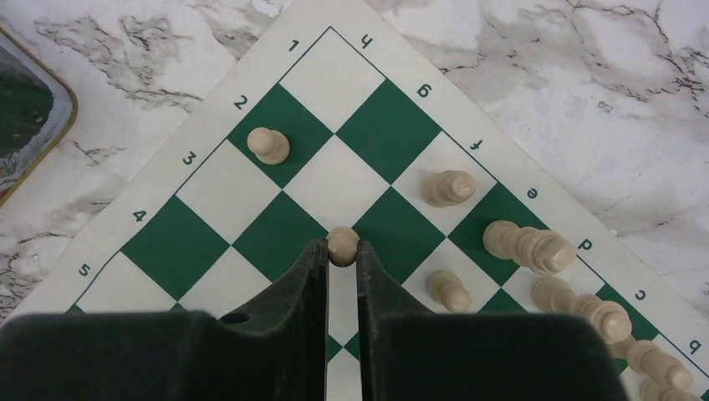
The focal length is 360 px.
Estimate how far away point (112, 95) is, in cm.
17.7
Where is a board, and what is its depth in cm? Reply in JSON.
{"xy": [202, 233], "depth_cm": 17.7}
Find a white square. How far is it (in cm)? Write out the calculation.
Position in the image: (333, 79)
Edges: (304, 55), (359, 106)
Apparent span = √((359 - 304)² + (106 - 55)²) = 75 px
Actual span ≈ 3.6 cm
Distance = focal length · actual span / apparent span = 360 · 3.6 / 75 = 17.3 cm
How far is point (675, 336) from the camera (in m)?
0.179
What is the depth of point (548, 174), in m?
0.179
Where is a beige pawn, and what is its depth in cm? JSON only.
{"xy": [267, 142], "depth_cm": 15.1}
